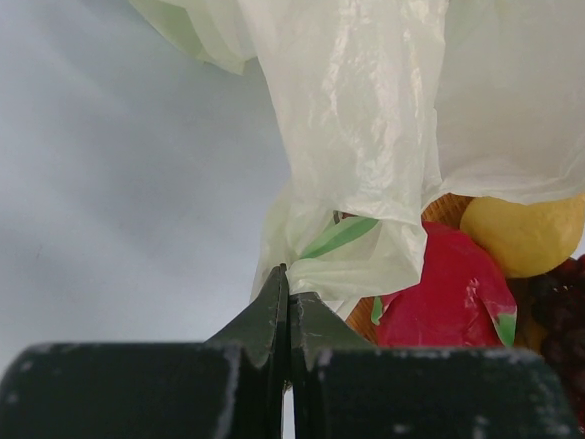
Depth reading at the spot at (48, 232)? Give it in meters. -> The camera is 0.264 m from the spot at (48, 232).
Depth reading at the spot at (427, 335)? Give it in meters. -> The camera is 0.238 m from the spot at (427, 335).
Depth reading at the spot at (238, 151)? Give it in meters. -> The camera is 0.289 m from the spot at (238, 151).
Depth reading at the spot at (378, 338)? Give it in meters. -> The camera is 0.279 m from the spot at (378, 338).
Depth reading at the spot at (42, 108)? Give it in meters. -> The camera is 0.258 m from the spot at (42, 108).
Depth reading at the spot at (17, 178)? Give it in meters. -> The camera is 0.257 m from the spot at (17, 178).
The spot at (290, 311) closer than 0.05 m to the lens? -> No
Say how far the spot at (238, 151) is from the spot at (378, 338). Give it in meters. -> It's about 0.170 m.
